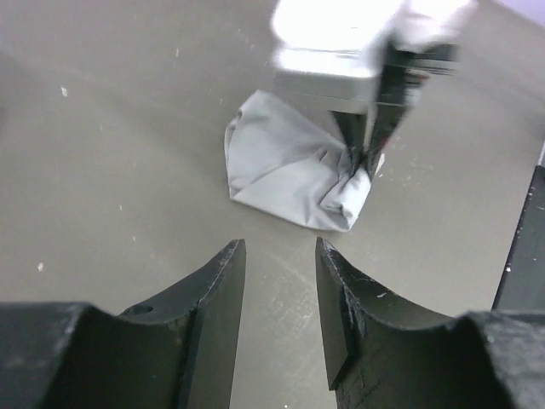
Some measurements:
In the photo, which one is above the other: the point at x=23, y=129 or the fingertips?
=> the point at x=23, y=129
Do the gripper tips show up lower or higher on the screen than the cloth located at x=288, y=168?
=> lower
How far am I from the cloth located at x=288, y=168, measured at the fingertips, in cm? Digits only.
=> 15.7
